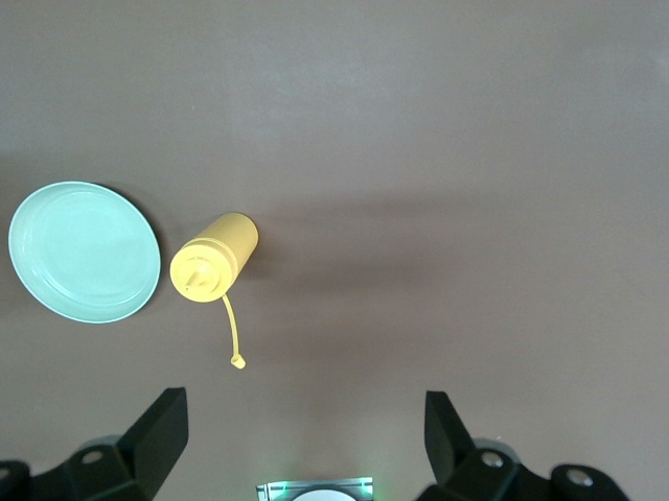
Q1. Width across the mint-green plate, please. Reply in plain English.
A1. I'd put it at 0.197 metres.

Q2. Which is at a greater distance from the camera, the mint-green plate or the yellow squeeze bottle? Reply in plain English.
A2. The mint-green plate, it's more distant.

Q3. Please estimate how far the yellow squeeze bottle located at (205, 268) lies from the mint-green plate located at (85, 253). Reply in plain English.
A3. Just about 0.276 metres.

